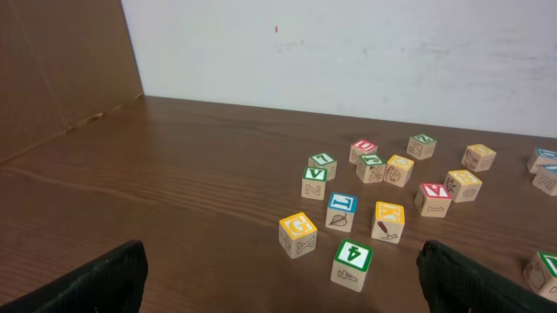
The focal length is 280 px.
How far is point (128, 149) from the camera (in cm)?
48.3
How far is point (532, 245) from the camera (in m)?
0.309
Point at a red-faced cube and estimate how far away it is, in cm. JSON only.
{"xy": [433, 198], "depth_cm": 33.3}
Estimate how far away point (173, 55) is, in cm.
65.0
